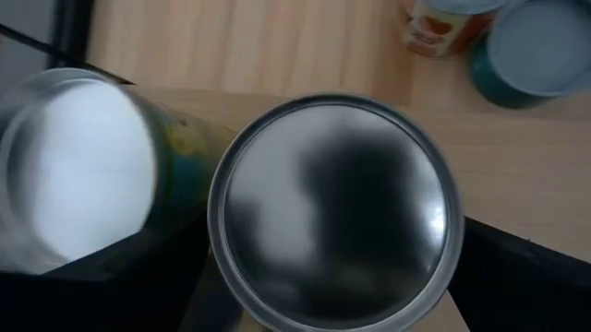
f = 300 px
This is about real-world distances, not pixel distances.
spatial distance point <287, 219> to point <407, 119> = 40mm.
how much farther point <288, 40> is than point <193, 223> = 118mm.
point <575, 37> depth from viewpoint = 169mm.
